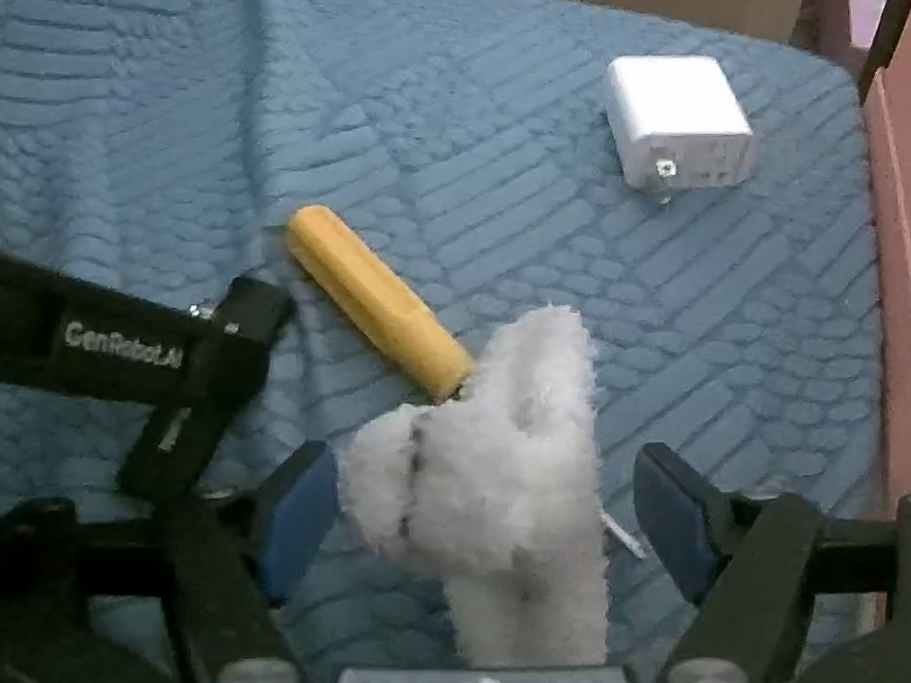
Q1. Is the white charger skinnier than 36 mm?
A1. no

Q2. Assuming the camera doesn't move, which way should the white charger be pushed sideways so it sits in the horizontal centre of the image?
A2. left

